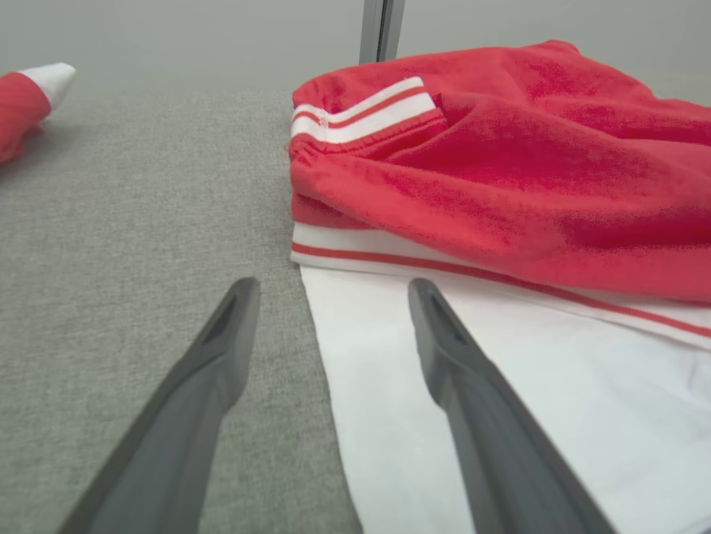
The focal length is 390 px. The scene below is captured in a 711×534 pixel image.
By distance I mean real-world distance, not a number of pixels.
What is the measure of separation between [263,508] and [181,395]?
2.14 inches

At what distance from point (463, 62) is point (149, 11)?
483 mm

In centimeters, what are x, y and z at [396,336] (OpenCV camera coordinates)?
(1.5, 2.5, 14.0)

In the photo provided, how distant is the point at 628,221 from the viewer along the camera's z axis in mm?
138

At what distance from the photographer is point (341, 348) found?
0.135m

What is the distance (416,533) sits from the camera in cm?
10.2

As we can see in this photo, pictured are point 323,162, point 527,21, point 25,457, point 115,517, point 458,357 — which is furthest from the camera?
point 527,21

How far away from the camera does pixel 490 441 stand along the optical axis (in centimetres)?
6.6

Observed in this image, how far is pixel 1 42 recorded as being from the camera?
474mm

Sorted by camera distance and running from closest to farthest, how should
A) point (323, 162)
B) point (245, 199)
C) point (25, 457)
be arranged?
point (25, 457) < point (323, 162) < point (245, 199)

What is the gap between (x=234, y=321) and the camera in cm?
8.7

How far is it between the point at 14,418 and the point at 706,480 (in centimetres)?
21.3

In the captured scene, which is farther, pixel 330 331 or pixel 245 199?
pixel 245 199

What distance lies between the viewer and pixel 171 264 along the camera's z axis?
0.155m

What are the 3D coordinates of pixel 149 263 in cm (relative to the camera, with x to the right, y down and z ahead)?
(-8.3, -0.1, 15.5)

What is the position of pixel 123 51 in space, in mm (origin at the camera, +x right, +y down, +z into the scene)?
(-321, -298, 520)

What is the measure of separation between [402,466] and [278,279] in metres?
0.080

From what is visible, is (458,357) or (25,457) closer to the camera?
(458,357)

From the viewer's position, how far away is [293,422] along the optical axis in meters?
0.119

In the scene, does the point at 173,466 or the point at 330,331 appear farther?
the point at 330,331

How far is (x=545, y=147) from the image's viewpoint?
146 millimetres

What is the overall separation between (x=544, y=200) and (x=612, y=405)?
7.3 centimetres

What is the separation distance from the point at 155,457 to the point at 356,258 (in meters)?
0.107
